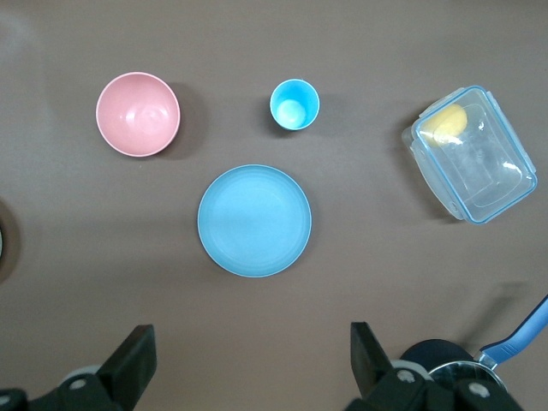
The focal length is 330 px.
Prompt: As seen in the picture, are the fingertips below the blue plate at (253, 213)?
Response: yes

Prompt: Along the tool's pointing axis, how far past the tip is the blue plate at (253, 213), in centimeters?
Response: 44.0

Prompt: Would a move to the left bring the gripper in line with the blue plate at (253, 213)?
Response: yes

